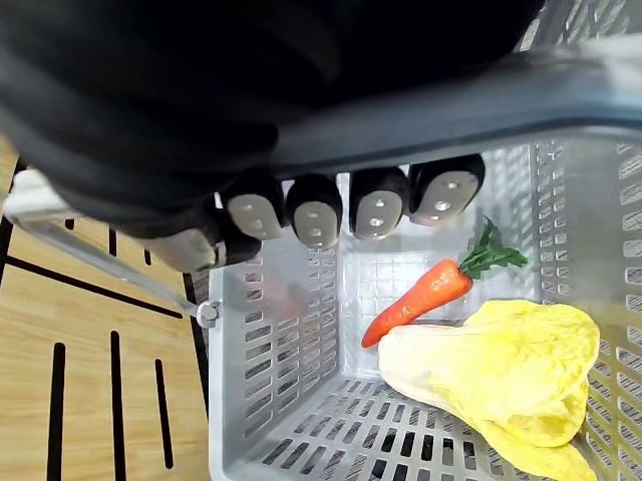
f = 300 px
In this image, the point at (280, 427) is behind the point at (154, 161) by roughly 20.5 cm.
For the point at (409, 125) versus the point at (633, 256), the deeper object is the point at (633, 256).
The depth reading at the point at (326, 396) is 30.7 cm.
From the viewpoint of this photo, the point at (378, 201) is 7.9 cm away.
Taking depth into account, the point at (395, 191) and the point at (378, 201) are 0.5 cm apart.
